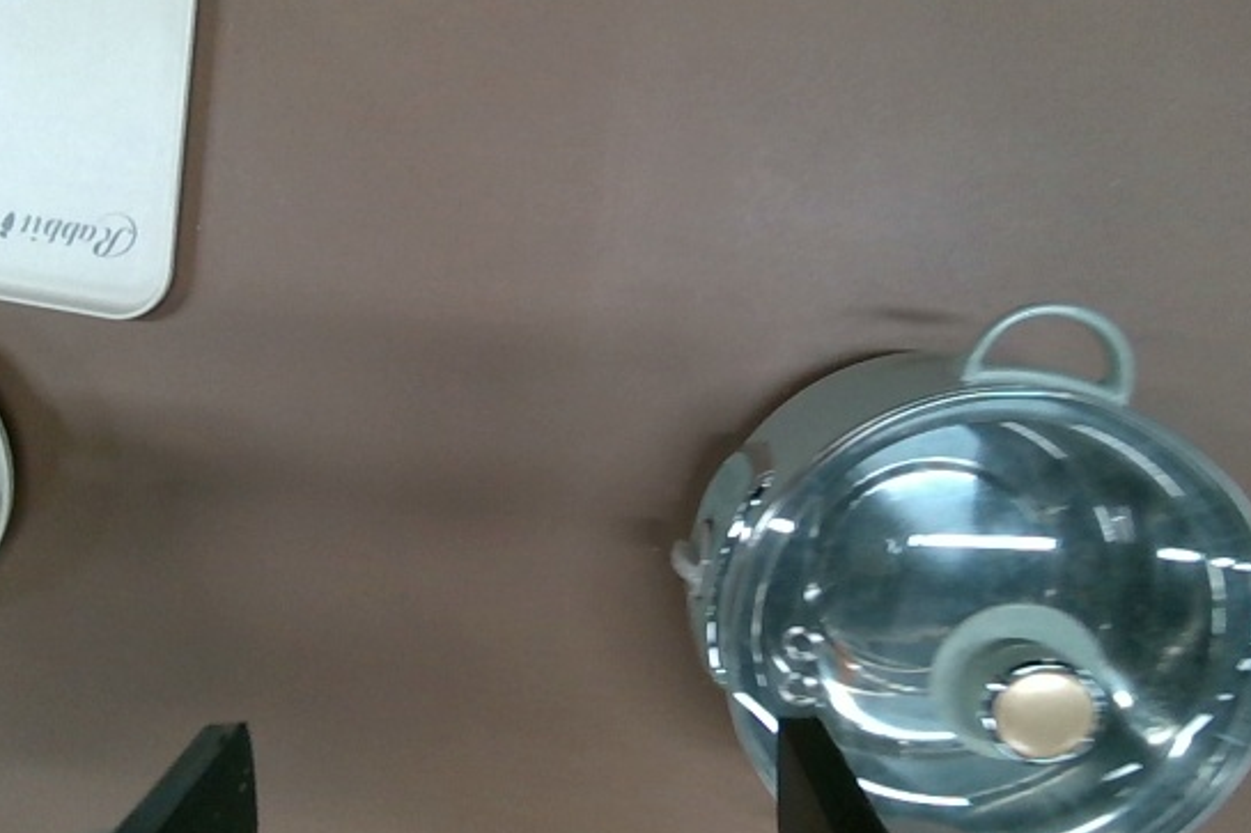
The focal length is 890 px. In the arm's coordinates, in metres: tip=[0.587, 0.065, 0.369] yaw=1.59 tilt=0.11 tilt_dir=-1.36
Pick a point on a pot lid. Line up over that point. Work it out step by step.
Pot lid: at (1006, 650)
Spot straight below the gripper: (619, 426)
Offset right in the image ≈ 0.163 m
Offset up in the image ≈ -0.062 m
Image right, in the arm's axes = (cos(yaw), sin(yaw)) = (cos(1.59), sin(1.59)) = (-0.019, 1.000)
Image up, in the arm's axes = (-sin(yaw), cos(yaw)) = (-1.000, -0.019)
Move = offset right * image right + offset up * image up = 0.163 * (-0.019, 1.000) + (-0.062) * (-1.000, -0.019) = (0.059, 0.164) m
Goal = tip + move = (0.587, 0.065) + (0.059, 0.164) = (0.646, 0.229) m
Distance to move = sqrt(0.059^2 + 0.164^2) = 0.174 m
Lined up already (within 0.02 m)? 0.174 >= 0.02, so no
